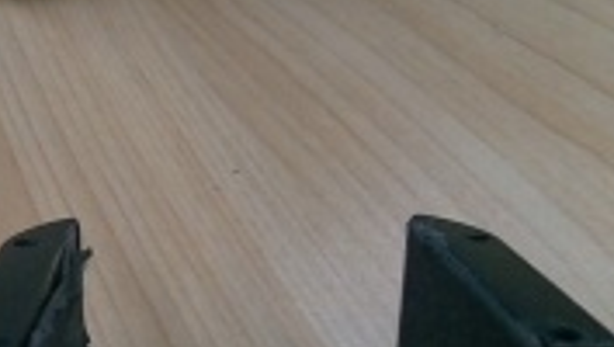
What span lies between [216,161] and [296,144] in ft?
0.054

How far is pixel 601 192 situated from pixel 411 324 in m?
0.069

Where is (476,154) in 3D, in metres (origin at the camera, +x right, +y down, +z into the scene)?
(0.032, -0.003, 0.154)

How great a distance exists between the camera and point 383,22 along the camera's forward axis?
0.173 metres

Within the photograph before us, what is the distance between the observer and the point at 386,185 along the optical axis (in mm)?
148

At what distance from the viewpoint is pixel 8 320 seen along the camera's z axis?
71mm

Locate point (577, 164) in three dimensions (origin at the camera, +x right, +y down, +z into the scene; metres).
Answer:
(0.050, -0.001, 0.154)

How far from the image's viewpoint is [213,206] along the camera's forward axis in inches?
5.63

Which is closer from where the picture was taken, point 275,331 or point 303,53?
point 275,331

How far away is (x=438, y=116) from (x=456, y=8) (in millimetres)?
31

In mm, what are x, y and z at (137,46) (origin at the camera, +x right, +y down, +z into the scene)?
(-38, -28, 166)

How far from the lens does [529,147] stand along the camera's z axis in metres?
0.156

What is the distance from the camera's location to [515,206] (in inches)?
5.80

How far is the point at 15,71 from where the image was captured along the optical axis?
16.0cm

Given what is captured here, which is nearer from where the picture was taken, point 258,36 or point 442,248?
point 442,248

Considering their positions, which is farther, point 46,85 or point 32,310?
point 46,85

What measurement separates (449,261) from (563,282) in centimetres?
5.9

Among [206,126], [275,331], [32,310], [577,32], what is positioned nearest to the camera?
[32,310]

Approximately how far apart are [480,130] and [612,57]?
35 millimetres

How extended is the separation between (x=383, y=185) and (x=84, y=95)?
0.065m

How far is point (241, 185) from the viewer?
0.480 feet

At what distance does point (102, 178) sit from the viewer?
0.476ft

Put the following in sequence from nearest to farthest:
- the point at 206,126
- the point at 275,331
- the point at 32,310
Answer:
the point at 32,310, the point at 275,331, the point at 206,126
